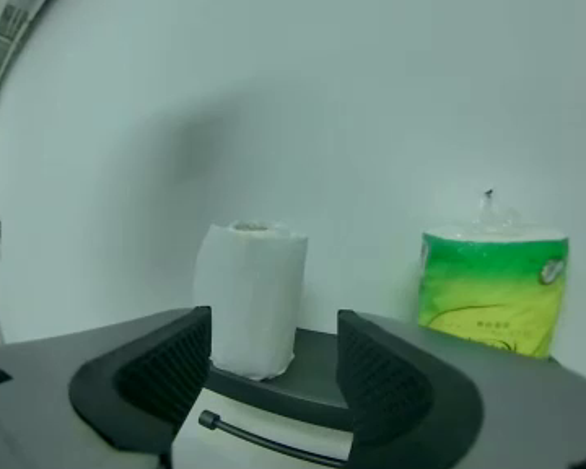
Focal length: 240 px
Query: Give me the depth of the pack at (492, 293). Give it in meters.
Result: 0.110 meters.
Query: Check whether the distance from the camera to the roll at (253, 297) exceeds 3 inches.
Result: Yep.
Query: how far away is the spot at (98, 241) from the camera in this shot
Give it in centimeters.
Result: 36.3 centimeters.
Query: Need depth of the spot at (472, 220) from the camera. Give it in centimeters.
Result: 18.0 centimeters.
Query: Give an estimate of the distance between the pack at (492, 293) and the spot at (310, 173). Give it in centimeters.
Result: 16.9 centimeters.
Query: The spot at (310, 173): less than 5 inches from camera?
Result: Nope.
